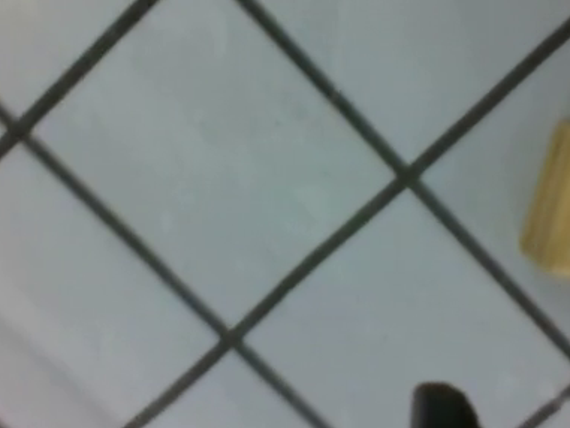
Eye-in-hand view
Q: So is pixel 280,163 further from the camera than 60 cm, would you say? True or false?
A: False.
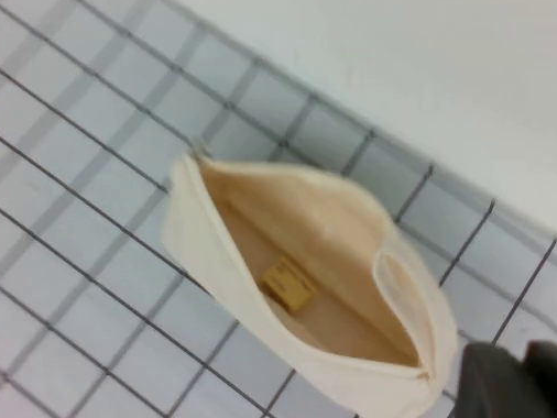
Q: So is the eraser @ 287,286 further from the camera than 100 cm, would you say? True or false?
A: False.
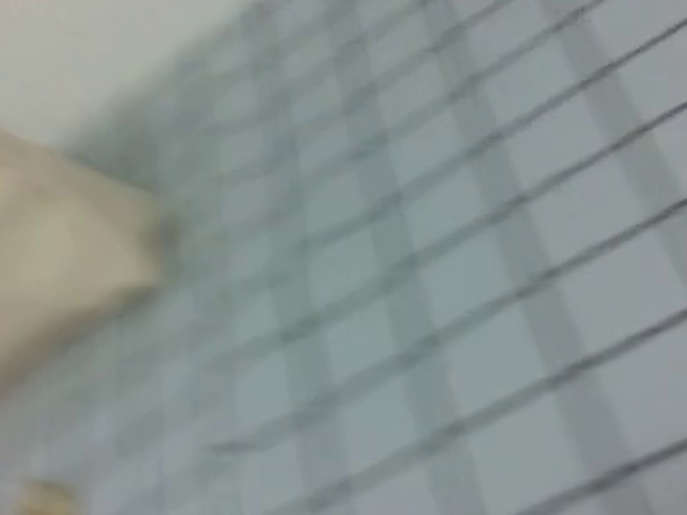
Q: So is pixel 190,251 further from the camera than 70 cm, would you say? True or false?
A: False.
